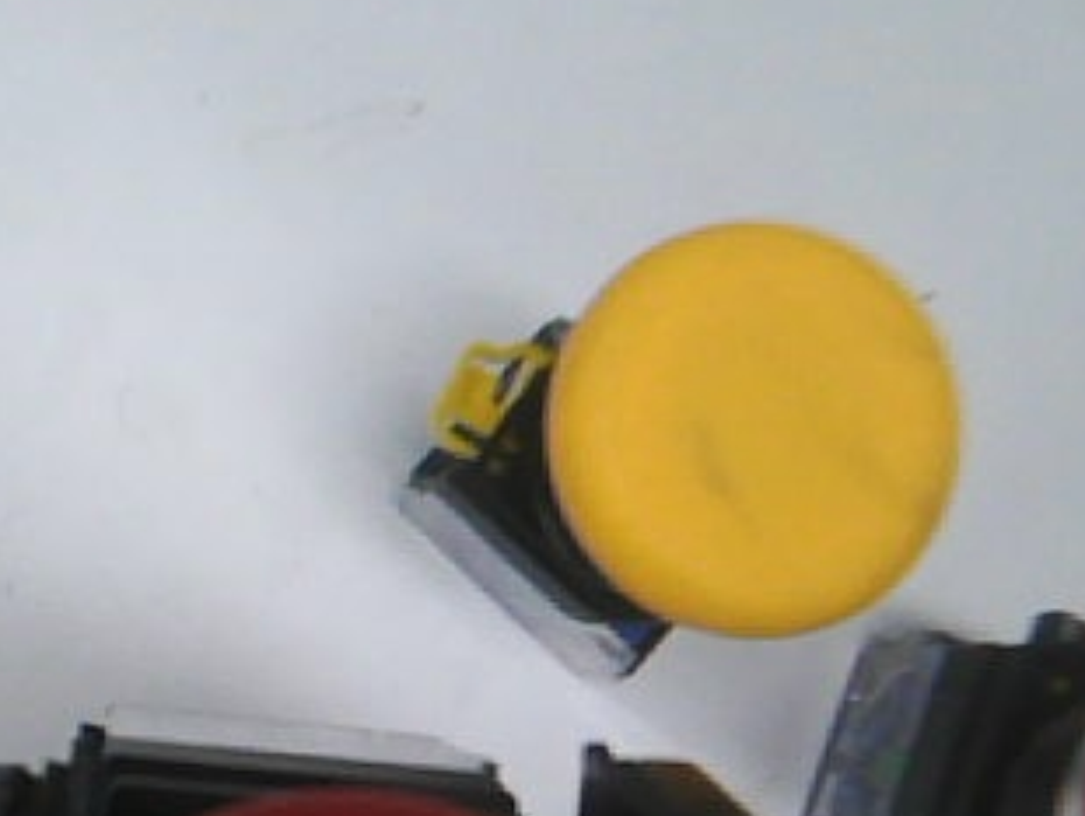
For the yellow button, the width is 3.7 cm.
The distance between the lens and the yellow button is 15.3 cm.
